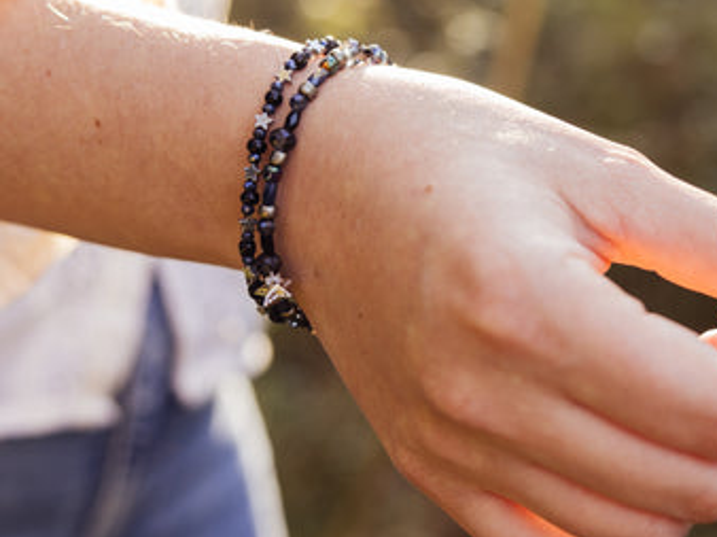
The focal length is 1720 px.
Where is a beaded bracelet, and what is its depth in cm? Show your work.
Pixel: (272, 170)
Endpoints: (259, 310), (317, 39)
Span in the image = √((317 - 259)² + (310 - 39)²) = 277 px
Physical span ≈ 5.5 cm
Depth = focal length × physical span / span in the image = 1720 × 5.5 / 277 = 34.2 cm
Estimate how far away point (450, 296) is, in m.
0.307
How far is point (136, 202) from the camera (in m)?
0.348
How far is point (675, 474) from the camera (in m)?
0.312
